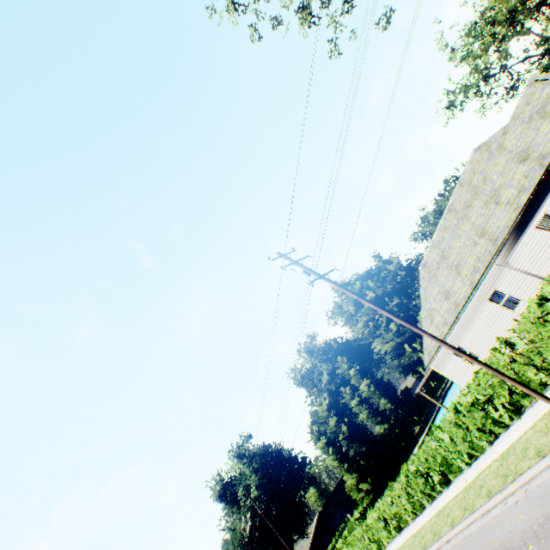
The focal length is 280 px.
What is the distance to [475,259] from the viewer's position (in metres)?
18.0

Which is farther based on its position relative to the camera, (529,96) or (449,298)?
(529,96)

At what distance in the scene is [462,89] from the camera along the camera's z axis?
134 feet

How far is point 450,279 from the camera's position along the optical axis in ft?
66.6

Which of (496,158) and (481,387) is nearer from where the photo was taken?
(481,387)

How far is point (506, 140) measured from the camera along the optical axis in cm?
1675

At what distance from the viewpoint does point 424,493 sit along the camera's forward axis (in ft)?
47.4

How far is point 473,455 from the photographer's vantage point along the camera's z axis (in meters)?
12.9

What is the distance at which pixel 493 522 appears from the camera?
8062 millimetres

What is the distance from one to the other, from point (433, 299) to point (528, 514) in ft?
56.2

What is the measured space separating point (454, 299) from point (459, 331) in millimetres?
2290

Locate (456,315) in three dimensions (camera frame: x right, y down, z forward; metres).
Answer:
(12.64, 2.84, 19.12)

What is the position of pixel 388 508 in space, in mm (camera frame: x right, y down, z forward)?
(6883, 14211, 16750)

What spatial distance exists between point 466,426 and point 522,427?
9.09 ft

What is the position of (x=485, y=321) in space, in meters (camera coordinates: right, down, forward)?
(13.98, 3.10, 18.22)

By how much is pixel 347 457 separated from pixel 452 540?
105 feet

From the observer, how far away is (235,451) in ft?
154

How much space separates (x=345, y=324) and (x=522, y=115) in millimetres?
44526

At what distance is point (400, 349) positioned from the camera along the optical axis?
50156mm

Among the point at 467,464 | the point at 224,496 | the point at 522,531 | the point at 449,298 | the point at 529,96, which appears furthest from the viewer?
the point at 224,496

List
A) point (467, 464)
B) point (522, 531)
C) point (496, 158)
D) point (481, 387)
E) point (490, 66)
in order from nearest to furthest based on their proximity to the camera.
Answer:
point (522, 531) → point (481, 387) → point (467, 464) → point (496, 158) → point (490, 66)

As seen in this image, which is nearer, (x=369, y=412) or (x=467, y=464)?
(x=467, y=464)

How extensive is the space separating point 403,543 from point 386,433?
31084 millimetres
